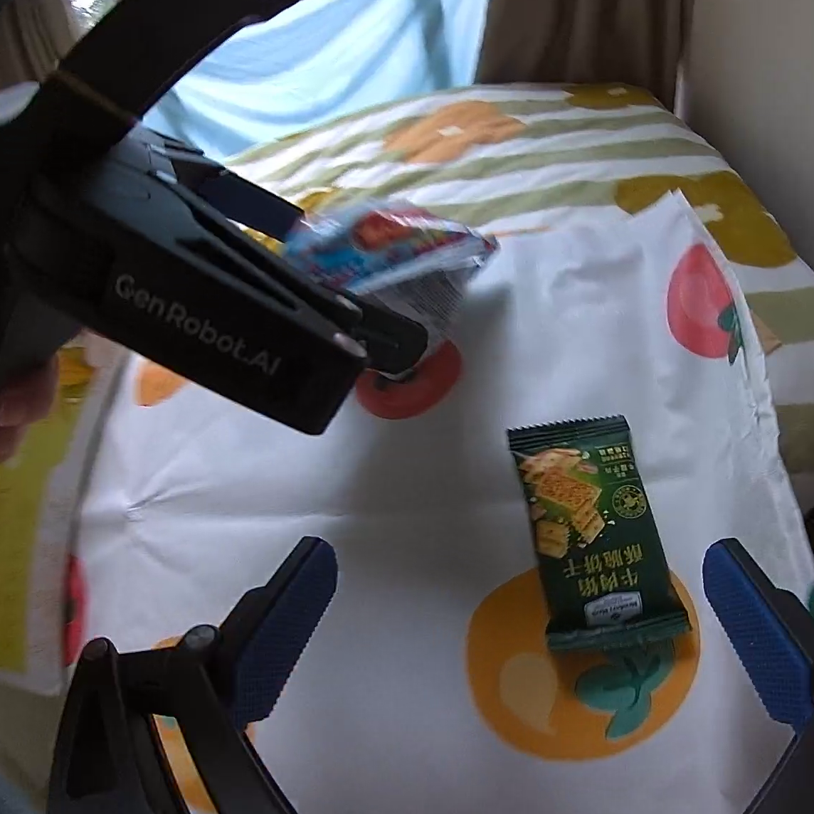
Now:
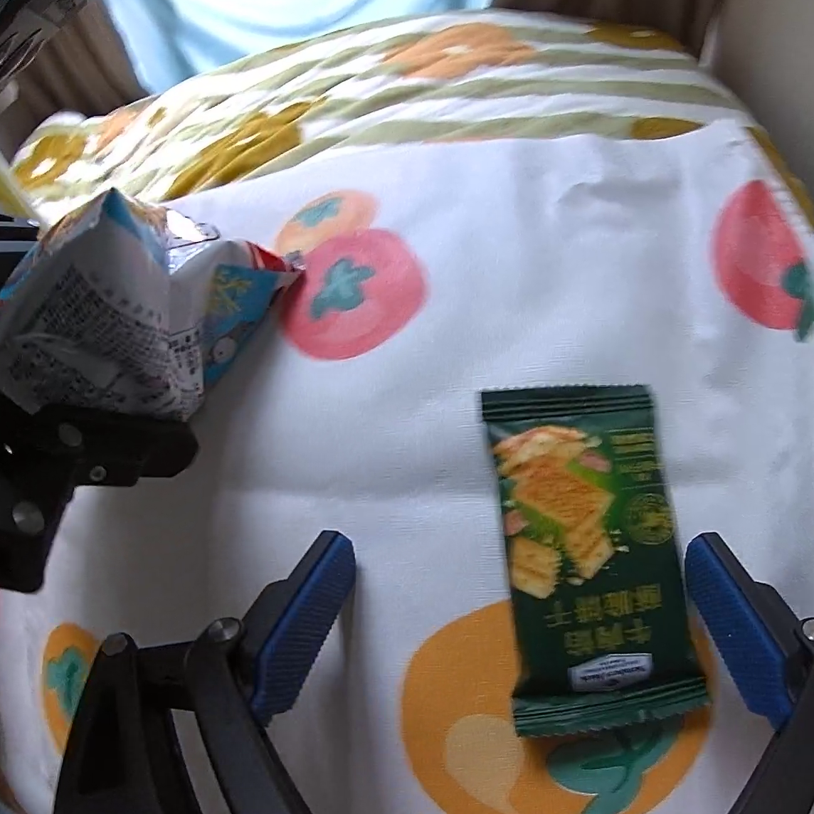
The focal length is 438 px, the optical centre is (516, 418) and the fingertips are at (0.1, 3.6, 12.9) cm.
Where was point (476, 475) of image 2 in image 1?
[509, 484]
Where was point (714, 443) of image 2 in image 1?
[676, 448]
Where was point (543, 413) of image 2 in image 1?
[551, 441]
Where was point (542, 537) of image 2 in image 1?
[556, 518]
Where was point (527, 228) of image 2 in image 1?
[529, 309]
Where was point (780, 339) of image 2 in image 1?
[717, 365]
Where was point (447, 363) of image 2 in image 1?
[483, 413]
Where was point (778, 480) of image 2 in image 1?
[723, 465]
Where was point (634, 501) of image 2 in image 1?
[617, 491]
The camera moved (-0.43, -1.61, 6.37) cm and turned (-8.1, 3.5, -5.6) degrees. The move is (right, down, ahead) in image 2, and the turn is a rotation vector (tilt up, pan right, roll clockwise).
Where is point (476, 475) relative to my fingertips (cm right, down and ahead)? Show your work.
Match in image 1: (509, 484)
Lens distortion: small
Corrected for the turn = (509, 484) rotated by (8.1, -3.5, 5.6) degrees = (479, 419)
Disparity in y = 419 - 475 = -56 px
Pixels from centre = 419 - 418 = 1 px
Depth = (focal length * move down - pixels from centre * move ahead) / disparity = (438 * (-1.61) - 1 * 6.37) / (-56) = (-705.18 - 6.37) / (-56) = -711.55 / (-56) = 12.7 cm
Right of the camera = (x - centre x) * depth / focal length = (476 - 516) * 12.7 / 438 = -1.2 cm
Down from the camera = (y - centre y) * depth / focal length = (475 - 418) * 12.7 / 438 = 1.7 cm
From the fingertips = (right, down, depth) - fingertips = (-1.2, 1.7, 12.7) - (0.1, 3.6, 12.9) = (-1.3, -1.9, -0.2) cm
Is that point where the fingertips would close? no
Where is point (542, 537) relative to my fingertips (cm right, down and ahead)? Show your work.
Match in image 1: (556, 518)
Lens distortion: small
Corrected for the turn = (556, 518) rotated by (8.1, -3.5, 5.6) degrees = (522, 456)
Disparity in y = 456 - 537 = -81 px
Pixels from centre = 456 - 418 = 38 px
Depth = (focal length * move down - pixels from centre * move ahead) / disparity = (438 * (-1.61) - 38 * 6.37) / (-81) = (-705.18 - 242.06) / (-81) = -947.24 / (-81) = 11.7 cm
Right of the camera = (x - centre x) * depth / focal length = (542 - 516) * 11.7 / 438 = 0.7 cm
Down from the camera = (y - centre y) * depth / focal length = (537 - 418) * 11.7 / 438 = 3.2 cm
From the fingertips = (right, down, depth) - fingertips = (0.7, 3.2, 11.7) - (0.1, 3.6, 12.9) = (0.6, -0.4, -1.2) cm
Is that point where the fingertips would close? yes
